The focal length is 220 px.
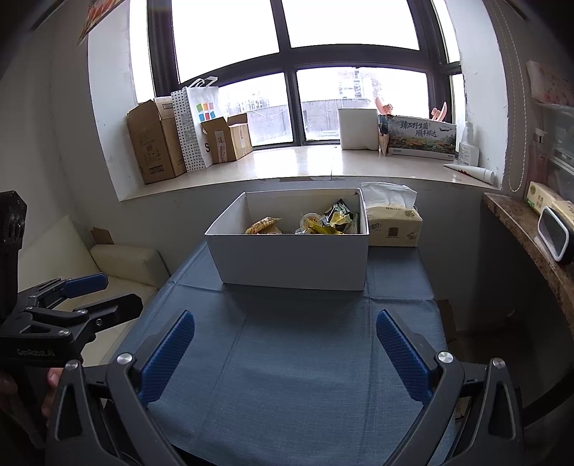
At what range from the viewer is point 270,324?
1.155ft

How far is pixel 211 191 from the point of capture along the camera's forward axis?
25.85 inches

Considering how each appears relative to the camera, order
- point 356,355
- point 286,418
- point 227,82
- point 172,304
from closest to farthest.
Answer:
point 286,418 < point 356,355 < point 172,304 < point 227,82

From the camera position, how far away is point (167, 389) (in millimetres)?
255

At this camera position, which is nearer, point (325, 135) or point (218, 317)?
point (218, 317)

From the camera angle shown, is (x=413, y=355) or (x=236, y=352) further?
(x=236, y=352)

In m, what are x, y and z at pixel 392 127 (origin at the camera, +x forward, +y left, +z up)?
(0.654, -0.405, 0.449)

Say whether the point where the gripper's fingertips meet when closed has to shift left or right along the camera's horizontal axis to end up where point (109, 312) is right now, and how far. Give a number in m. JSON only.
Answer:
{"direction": "left", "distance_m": 0.112}

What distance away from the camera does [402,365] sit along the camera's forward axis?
0.076 metres

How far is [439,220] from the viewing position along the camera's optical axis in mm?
519

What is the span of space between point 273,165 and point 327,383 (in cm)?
66.3

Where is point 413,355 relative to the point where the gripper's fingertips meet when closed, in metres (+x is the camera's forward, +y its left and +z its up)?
(-0.060, -0.051, -0.006)

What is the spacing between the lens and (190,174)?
2.814ft

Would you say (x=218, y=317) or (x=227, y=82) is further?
(x=227, y=82)

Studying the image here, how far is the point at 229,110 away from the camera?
100.6cm

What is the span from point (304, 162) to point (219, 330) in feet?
1.915

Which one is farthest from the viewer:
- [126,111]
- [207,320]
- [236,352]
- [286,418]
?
[126,111]

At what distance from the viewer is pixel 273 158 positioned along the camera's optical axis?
82.5 cm

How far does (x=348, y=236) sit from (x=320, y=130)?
34.87 inches

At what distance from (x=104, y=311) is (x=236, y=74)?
121.5 cm

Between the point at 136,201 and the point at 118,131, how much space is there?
1.259 feet

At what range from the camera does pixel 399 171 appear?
21.23 inches

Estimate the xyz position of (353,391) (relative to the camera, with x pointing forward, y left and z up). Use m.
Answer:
(0.234, -0.093, -0.188)

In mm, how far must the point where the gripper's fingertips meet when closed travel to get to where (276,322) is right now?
241

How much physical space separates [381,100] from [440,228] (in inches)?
25.33

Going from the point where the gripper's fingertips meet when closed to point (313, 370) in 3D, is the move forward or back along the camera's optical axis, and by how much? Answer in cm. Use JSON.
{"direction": "forward", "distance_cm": 14.4}

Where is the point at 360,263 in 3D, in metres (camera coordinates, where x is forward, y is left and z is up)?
(0.345, -0.127, -0.025)
